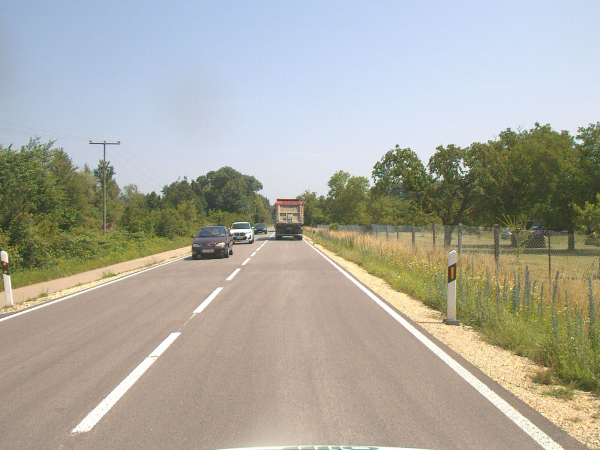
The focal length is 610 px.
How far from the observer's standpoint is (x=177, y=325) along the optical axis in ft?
29.9

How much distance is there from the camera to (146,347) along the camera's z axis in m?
7.62

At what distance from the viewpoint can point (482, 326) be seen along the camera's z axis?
9.13 m

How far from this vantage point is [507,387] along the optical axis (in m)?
5.79

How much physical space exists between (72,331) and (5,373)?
2.58m

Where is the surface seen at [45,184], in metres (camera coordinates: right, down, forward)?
(-13.31, -2.04, 31.68)

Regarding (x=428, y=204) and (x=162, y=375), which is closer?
(x=162, y=375)

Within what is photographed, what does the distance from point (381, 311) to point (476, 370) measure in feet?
14.1

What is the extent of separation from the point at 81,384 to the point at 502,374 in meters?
4.36

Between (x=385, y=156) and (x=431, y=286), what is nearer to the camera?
(x=431, y=286)

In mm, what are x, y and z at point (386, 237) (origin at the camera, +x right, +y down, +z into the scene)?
(4921, 669, 34638)

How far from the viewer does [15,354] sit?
7.49 metres

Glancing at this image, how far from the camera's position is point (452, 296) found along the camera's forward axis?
9702 mm

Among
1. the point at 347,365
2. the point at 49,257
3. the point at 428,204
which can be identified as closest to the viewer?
the point at 347,365

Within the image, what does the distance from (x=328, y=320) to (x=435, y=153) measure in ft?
126

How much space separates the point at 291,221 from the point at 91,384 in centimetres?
4757

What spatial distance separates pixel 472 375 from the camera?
618cm

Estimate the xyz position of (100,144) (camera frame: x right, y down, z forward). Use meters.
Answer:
(-25.92, -9.97, 78.52)

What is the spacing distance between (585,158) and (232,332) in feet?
140

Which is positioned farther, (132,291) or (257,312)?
(132,291)

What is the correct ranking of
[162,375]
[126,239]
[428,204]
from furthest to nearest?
[428,204], [126,239], [162,375]

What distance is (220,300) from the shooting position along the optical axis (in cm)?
1202

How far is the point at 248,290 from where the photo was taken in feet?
45.2
